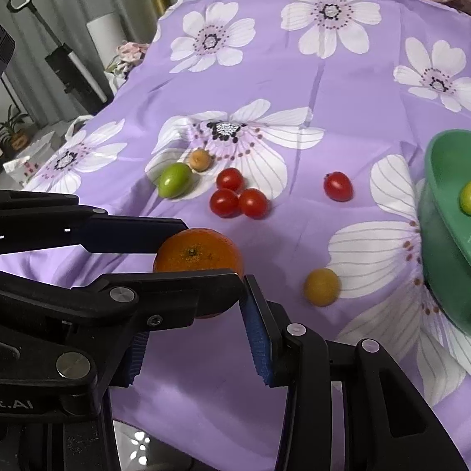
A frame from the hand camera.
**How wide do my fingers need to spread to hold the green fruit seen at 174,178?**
0.032 metres

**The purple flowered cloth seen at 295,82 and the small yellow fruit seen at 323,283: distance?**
0.402 metres

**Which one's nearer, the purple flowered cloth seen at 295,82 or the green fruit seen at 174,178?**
The green fruit

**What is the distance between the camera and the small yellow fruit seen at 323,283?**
0.160 metres

